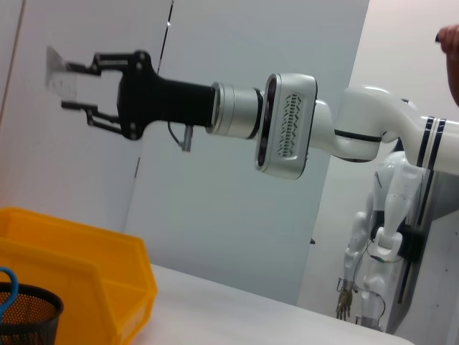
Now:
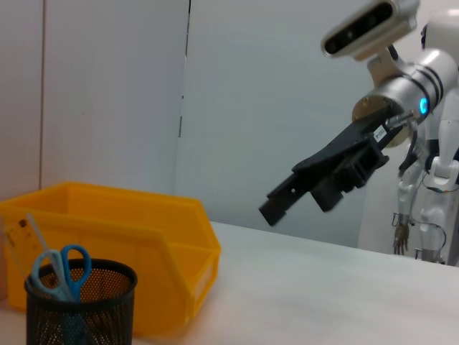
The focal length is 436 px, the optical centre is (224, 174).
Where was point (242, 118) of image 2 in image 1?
[198, 166]
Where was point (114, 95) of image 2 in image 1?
[74, 127]
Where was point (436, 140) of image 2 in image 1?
[382, 211]
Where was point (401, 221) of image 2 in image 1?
[346, 287]
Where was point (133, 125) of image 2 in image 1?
[88, 159]
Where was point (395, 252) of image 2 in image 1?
[337, 317]
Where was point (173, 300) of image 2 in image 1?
[98, 336]
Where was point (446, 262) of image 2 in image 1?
[384, 331]
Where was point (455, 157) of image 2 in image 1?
[398, 230]
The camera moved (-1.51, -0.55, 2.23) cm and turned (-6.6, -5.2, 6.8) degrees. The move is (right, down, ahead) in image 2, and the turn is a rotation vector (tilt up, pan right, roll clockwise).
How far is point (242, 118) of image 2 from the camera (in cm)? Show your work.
In image 1: (198, 166)
Lens distortion: small
Without the rotation = (198, 166) rotated by (6.6, 5.2, -6.8) degrees = (234, 116)
Shift in x = 234 - 242 = -8 px, too small to triangulate
Depth ≈ 89.0 cm
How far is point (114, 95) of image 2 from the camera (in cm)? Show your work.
In image 1: (74, 127)
Lens distortion: small
Without the rotation = (74, 127) rotated by (6.6, 5.2, -6.8) degrees = (108, 93)
Shift in x = 108 - 114 = -6 px, too small to triangulate
Depth ≈ 66.1 cm
